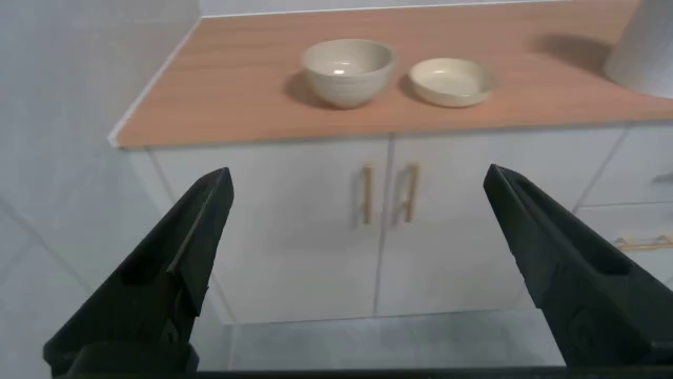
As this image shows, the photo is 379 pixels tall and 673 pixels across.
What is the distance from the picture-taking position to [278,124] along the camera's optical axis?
1.550 feet

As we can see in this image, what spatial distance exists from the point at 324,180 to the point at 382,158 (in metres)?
0.096

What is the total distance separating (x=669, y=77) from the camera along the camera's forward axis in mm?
514

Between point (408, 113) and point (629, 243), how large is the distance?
1.834 feet

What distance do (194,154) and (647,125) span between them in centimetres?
66.1

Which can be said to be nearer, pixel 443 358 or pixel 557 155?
pixel 557 155

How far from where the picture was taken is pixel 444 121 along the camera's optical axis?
481 mm

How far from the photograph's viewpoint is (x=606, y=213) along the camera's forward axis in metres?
0.611

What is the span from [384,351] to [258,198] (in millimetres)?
663

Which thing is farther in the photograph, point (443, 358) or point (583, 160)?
point (443, 358)

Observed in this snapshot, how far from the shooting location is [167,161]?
0.493 metres

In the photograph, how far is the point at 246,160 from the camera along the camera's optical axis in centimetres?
50.0

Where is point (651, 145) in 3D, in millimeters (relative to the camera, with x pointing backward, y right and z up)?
(-514, 481, 72)

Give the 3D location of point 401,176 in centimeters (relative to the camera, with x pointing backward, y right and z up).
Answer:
(-53.6, 10.1, 2.7)

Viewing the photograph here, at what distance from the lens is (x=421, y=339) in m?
0.974

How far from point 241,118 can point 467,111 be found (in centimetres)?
32.9

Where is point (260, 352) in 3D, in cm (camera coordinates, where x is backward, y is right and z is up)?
(-97.7, -21.9, -45.7)

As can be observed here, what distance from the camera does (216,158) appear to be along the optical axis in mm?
495

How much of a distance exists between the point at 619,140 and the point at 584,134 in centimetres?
6.3

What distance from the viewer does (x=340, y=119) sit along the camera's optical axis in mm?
483

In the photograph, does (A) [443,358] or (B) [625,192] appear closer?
(B) [625,192]
